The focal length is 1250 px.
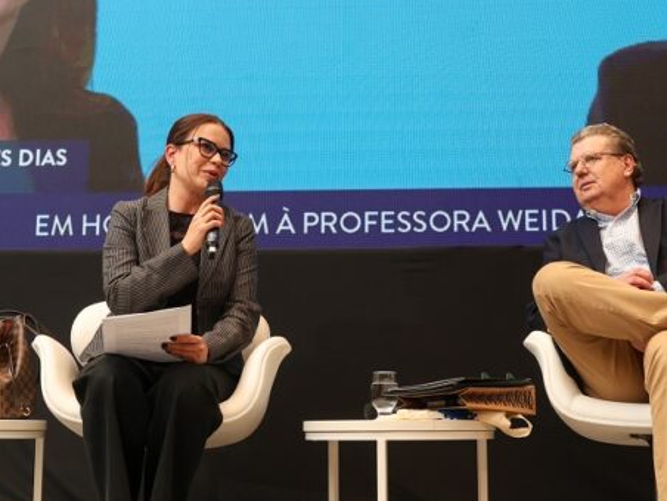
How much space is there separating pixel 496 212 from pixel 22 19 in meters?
1.89

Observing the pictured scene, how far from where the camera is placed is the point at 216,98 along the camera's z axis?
450 cm

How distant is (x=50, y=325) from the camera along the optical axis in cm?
426

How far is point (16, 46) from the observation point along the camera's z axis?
4648 mm

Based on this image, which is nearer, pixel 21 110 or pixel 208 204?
pixel 208 204

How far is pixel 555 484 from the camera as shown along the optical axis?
13.1 feet

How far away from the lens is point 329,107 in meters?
4.45

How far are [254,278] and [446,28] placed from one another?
4.64 feet

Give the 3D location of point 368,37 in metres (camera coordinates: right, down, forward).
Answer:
(0.13, -0.77, 4.51)

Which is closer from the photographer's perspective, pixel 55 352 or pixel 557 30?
pixel 55 352

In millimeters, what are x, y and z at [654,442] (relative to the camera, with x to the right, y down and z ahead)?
(789, 472, 3026)

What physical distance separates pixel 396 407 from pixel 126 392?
0.78 meters

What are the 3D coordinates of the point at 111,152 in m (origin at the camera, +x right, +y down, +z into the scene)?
(-0.79, -0.35, 4.50)

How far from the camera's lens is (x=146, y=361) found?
3332 mm

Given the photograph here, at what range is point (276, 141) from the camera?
445 centimetres

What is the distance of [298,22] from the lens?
454cm

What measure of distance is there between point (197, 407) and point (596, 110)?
6.42 ft

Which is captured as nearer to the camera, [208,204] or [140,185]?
[208,204]

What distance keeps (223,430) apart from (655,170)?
1.86m

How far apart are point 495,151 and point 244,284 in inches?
48.8

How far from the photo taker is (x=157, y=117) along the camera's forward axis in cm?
450
